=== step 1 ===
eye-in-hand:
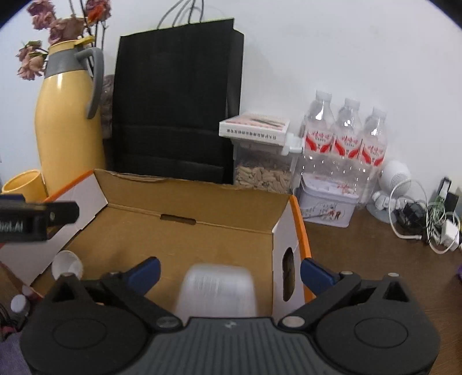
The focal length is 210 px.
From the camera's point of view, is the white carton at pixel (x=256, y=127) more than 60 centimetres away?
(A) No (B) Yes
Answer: A
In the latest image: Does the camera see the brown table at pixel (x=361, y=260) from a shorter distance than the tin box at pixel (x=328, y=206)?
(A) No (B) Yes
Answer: B
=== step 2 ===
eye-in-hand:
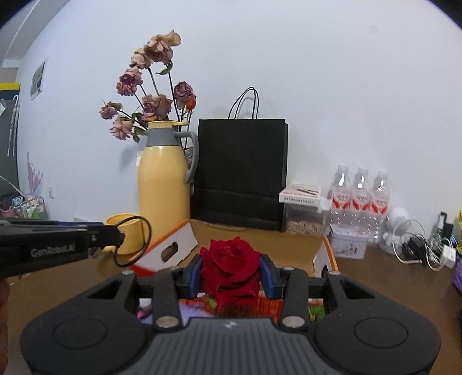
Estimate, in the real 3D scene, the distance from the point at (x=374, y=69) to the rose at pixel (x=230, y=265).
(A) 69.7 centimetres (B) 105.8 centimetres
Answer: A
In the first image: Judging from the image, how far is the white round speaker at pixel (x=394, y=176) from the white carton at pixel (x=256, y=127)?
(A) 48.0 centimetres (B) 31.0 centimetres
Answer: B
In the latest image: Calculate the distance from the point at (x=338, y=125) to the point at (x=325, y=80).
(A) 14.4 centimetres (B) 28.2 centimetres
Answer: A
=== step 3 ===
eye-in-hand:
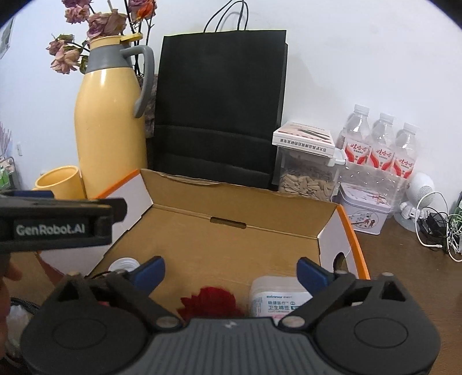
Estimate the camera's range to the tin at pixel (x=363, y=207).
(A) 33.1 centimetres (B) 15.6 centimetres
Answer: A
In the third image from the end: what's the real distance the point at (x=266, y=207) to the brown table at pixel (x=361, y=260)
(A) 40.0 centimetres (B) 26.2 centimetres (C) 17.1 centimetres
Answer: C
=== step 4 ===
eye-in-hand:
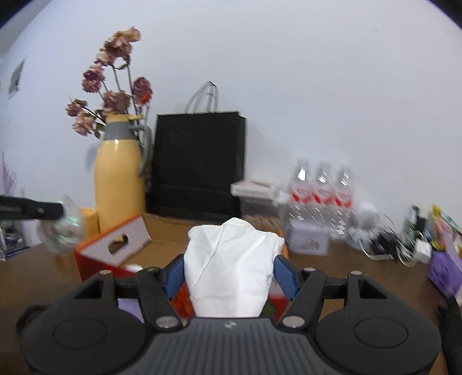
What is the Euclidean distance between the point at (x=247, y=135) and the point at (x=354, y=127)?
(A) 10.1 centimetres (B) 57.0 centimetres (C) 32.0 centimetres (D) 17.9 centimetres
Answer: C
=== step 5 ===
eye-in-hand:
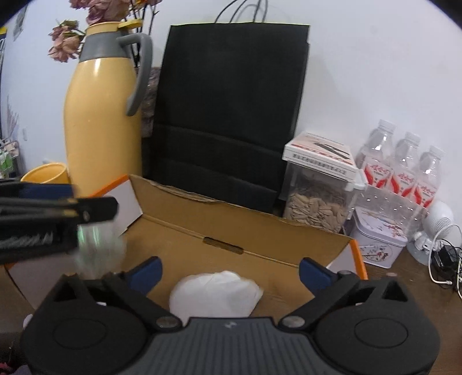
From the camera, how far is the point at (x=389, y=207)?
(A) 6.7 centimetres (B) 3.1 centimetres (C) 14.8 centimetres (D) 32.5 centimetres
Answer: D
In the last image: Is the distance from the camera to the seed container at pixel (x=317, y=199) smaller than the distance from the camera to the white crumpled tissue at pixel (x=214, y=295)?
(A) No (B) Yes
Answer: A
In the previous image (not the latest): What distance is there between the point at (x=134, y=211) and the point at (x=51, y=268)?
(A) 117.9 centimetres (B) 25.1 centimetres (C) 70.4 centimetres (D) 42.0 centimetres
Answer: B
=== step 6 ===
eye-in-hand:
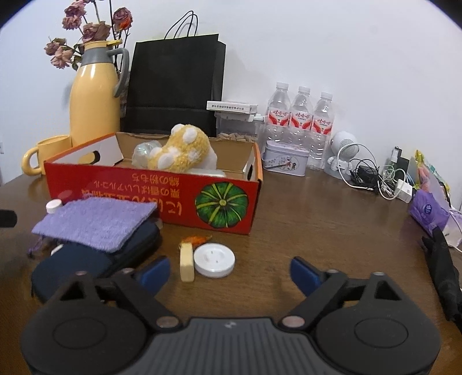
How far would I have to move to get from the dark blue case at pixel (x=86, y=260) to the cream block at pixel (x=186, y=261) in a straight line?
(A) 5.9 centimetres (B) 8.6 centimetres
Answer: B
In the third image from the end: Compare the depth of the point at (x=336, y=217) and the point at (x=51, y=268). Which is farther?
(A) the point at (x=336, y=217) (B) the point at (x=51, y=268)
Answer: A
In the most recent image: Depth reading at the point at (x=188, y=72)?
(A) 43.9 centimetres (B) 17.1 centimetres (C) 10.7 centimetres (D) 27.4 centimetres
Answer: A
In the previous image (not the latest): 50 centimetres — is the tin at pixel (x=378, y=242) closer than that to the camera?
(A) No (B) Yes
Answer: B
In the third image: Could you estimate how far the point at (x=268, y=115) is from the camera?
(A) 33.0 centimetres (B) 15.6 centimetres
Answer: A
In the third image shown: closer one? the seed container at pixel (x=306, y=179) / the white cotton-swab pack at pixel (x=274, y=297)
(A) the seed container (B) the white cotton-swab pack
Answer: B
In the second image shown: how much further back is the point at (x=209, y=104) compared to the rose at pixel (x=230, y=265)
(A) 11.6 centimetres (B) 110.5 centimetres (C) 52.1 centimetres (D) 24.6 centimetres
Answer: C
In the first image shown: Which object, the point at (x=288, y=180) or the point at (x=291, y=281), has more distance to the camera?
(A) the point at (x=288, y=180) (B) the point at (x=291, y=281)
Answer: A
